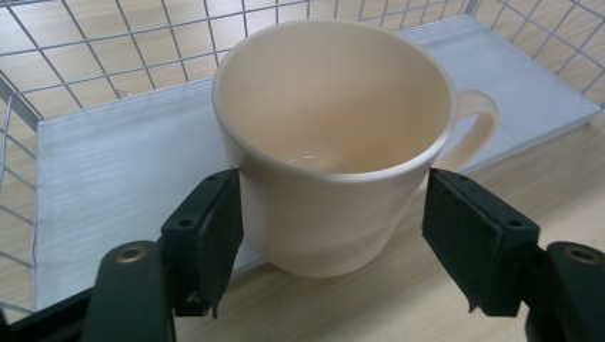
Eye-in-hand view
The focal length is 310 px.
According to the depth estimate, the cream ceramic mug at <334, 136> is 0.19 m from the camera.
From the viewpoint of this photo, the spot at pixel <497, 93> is 0.25 m away.
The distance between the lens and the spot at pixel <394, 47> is 0.13 m.
